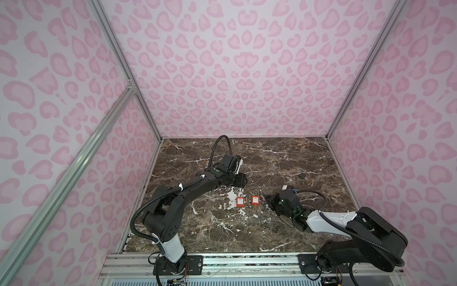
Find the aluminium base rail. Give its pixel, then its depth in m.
(254, 266), 0.759 m
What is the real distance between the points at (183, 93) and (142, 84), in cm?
22.0
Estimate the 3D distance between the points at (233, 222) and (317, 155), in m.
0.669
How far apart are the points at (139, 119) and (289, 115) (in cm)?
91.8
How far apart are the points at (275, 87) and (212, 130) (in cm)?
49.2
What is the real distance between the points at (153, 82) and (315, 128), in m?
1.045
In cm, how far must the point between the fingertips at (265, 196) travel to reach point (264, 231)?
16.2
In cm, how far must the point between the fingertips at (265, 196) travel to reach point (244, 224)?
17.0
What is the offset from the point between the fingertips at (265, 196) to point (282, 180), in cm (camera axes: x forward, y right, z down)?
11.1, 11.4, -6.8
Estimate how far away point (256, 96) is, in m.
1.038
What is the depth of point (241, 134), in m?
1.254
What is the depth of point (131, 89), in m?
0.912
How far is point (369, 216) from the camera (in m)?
0.473
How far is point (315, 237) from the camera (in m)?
0.819
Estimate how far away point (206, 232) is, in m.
0.838
